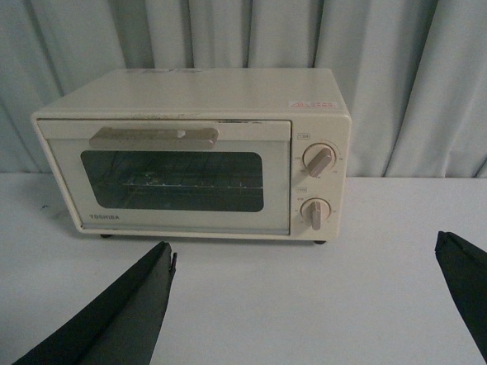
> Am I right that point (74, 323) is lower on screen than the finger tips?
yes
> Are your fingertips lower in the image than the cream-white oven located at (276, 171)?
yes
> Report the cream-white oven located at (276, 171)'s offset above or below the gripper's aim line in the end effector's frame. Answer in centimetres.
12.3 down
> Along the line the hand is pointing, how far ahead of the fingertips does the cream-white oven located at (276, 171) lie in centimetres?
25.7
